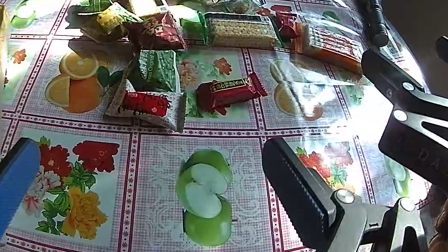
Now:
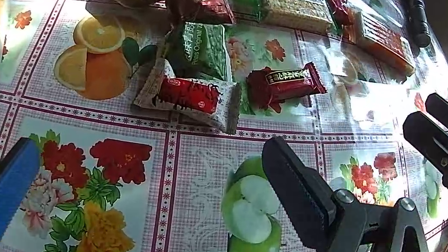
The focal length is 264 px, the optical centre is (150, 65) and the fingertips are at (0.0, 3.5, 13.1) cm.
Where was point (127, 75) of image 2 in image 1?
[100, 94]
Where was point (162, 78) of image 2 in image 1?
[124, 93]
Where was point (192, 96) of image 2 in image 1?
[147, 104]
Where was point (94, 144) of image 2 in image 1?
[76, 144]
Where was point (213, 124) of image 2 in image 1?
[165, 125]
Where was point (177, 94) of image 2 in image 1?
[135, 103]
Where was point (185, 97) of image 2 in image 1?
[141, 105]
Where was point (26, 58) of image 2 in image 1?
[23, 85]
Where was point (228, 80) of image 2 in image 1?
[176, 91]
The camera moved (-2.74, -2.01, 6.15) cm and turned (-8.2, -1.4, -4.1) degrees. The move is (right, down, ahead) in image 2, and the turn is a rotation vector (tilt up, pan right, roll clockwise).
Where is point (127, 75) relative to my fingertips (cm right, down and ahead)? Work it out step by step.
In image 1: (100, 94)
Lens distortion: small
Corrected for the turn = (100, 94) rotated by (8.2, 1.4, 4.1) degrees = (106, 53)
Parallax in y = 53 - 75 = -22 px
Pixels from centre = 53 - 65 = -12 px
Depth = (focal length * move down - pixels from centre * move ahead) / parallax = (264 * (-2.01) - (-12) * 6.15) / (-22) = (-530.64 - (-73.8)) / (-22) = -456.84 / (-22) = 20.8 cm
Right of the camera = (x - centre x) * depth / focal length = (127 - 150) * 20.8 / 264 = -1.8 cm
Down from the camera = (y - centre y) * depth / focal length = (75 - 65) * 20.8 / 264 = 0.8 cm
From the fingertips = (right, down, depth) - fingertips = (-1.8, 0.8, 20.8) - (0.0, 3.5, 13.1) = (-1.8, -2.7, 7.7) cm
If I closed now, would that point be between the fingertips? no
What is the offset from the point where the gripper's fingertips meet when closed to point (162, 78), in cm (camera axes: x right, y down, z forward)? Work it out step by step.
In image 1: (124, 93)
Lens distortion: small
Corrected for the turn = (124, 93) rotated by (8.2, 1.4, 4.1) degrees = (130, 53)
Parallax in x = 130 - 162 = -32 px
Pixels from centre = 130 - 150 = -20 px
Depth = (focal length * move right - pixels from centre * move ahead) / parallax = (264 * (-2.74) - (-20) * 6.15) / (-32) = (-723.36 - (-123)) / (-32) = -600.36 / (-32) = 18.8 cm
Right of the camera = (x - centre x) * depth / focal length = (162 - 150) * 18.8 / 264 = 0.9 cm
Down from the camera = (y - centre y) * depth / focal length = (78 - 65) * 18.8 / 264 = 0.9 cm
From the fingertips = (right, down, depth) - fingertips = (0.9, 0.9, 18.8) - (0.0, 3.5, 13.1) = (0.9, -2.6, 5.7) cm
If I closed now, would that point be between the fingertips? no
